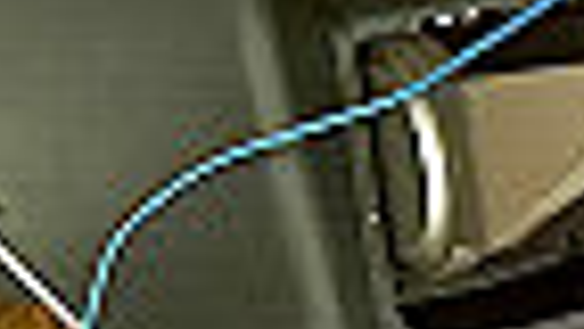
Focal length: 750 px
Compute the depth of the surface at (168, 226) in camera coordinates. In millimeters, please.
around 372 millimeters
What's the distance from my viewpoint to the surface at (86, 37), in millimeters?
around 376 millimeters
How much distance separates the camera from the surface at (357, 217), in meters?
around 0.370 meters
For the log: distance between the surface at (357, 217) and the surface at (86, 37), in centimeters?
around 16.4 centimeters
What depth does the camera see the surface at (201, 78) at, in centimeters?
around 38.5 centimeters
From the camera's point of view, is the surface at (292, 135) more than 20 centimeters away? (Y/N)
Y
